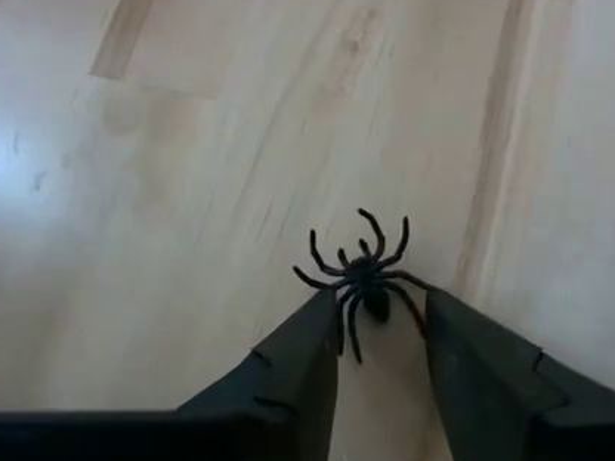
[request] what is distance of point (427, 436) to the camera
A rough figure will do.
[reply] 10 cm
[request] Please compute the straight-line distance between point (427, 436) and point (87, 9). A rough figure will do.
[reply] 16 cm
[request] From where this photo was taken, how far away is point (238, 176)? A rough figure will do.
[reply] 13 cm
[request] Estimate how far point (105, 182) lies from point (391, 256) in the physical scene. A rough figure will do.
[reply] 8 cm
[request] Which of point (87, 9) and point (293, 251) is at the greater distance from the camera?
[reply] Point (87, 9)
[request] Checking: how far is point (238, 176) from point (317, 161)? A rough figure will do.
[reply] 2 cm
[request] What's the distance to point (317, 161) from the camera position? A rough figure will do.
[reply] 12 cm
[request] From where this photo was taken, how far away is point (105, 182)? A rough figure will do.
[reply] 14 cm
